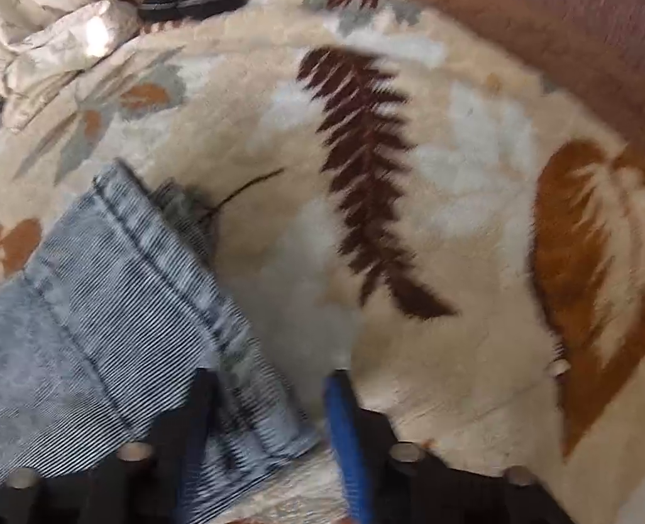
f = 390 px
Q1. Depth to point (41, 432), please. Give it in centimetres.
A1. 11.4 cm, roughly.

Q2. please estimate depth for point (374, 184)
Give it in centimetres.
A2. It's about 19.1 cm away.

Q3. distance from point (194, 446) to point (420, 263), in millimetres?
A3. It comes to 117 mm.

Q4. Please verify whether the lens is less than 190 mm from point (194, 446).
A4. yep

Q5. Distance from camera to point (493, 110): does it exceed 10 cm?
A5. yep

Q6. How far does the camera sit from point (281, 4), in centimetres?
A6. Depth: 29.0 cm.

